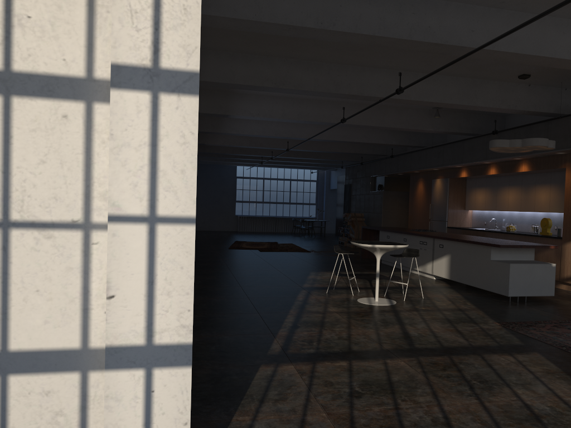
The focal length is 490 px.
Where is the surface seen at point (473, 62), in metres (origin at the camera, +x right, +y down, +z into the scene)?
(2.76, -2.69, 8.19)

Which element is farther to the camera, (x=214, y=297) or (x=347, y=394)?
(x=214, y=297)

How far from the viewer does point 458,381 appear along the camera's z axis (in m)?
4.34

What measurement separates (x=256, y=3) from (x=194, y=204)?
3.67 metres

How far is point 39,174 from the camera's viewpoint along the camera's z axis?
7.75 feet

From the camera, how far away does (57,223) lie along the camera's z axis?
7.85 feet

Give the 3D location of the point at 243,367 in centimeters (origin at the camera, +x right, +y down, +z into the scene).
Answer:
(-58, 131, 452)

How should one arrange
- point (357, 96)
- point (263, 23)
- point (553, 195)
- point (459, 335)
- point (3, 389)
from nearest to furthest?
point (3, 389) < point (263, 23) < point (459, 335) < point (357, 96) < point (553, 195)

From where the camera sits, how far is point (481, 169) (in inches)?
498

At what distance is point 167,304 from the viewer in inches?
94.5

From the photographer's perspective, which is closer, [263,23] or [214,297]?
[263,23]

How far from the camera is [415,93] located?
8.88 metres

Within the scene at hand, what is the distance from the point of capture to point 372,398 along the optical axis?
3.88m

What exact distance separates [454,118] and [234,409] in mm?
10465

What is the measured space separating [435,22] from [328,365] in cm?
409

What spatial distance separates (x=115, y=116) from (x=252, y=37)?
217 inches

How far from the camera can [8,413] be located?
238 cm

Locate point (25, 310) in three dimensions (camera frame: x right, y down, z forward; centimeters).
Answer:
(-135, 41, 238)

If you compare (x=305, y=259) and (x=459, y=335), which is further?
(x=305, y=259)

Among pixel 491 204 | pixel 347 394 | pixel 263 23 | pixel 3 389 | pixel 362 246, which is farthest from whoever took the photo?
pixel 491 204

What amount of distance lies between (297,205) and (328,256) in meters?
13.3

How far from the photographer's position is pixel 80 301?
243cm

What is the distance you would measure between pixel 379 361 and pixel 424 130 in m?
8.49
